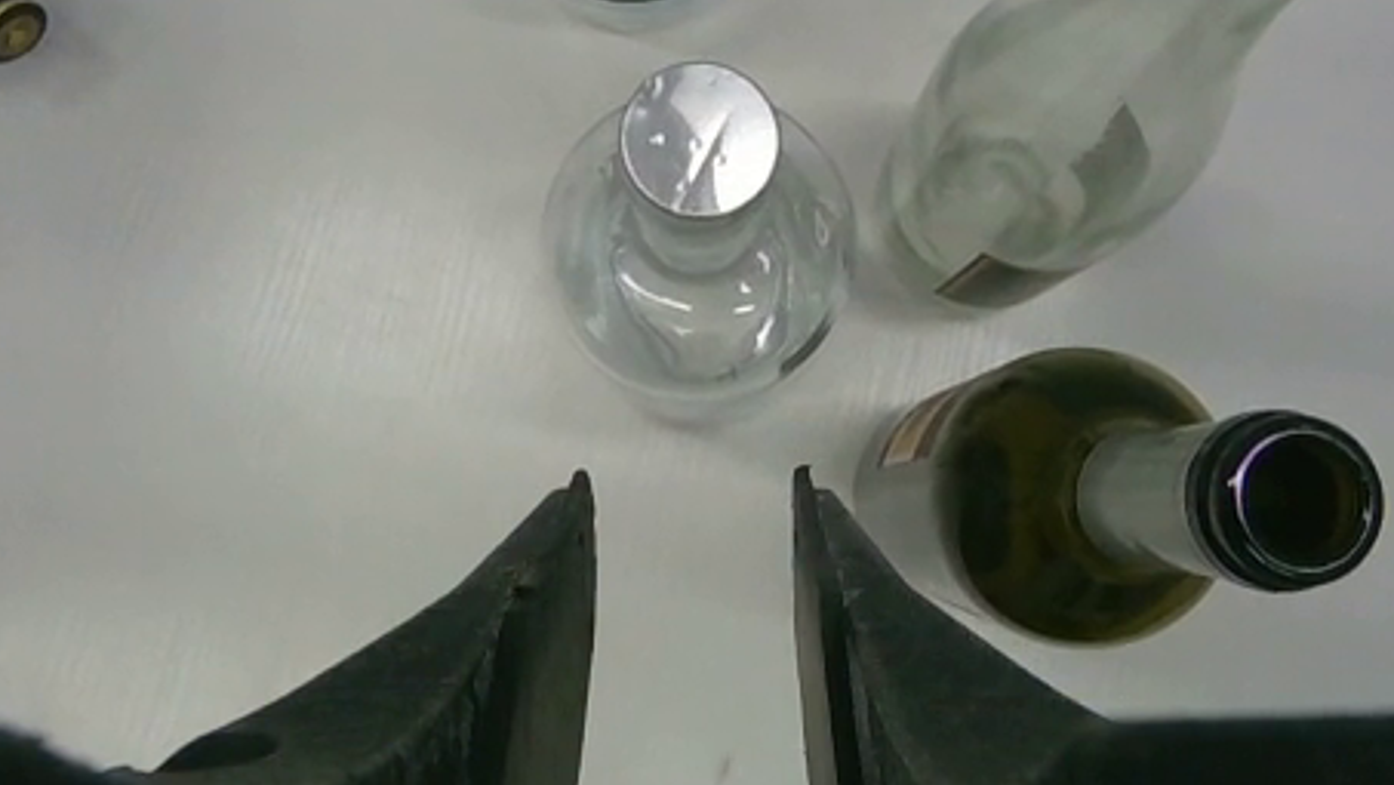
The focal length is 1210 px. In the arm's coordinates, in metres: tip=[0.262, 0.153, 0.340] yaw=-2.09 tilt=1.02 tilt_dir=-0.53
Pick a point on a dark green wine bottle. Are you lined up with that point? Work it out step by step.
Dark green wine bottle: at (1057, 509)
Going straight down, the gripper lands at: (705, 525)
Offset right in the image ≈ 0.078 m
Offset up in the image ≈ 0.002 m
Image right, in the arm's axes = (cos(yaw), sin(yaw)) = (cos(-2.09), sin(-2.09)) = (-0.496, -0.868)
Image up, in the arm's axes = (-sin(yaw), cos(yaw)) = (0.868, -0.496)
Move = offset right × image right + offset up × image up = 0.078 × (-0.496, -0.868) + 0.002 × (0.868, -0.496) = (-0.037, -0.069) m
New position = tip + move = (0.262, 0.153) + (-0.037, -0.069) = (0.225, 0.084) m
Distance to move = √((-0.037)² + (-0.069)²) = 0.078 m
Lined up (within 0.02 m)? 0.078 ≥ 0.02, so no
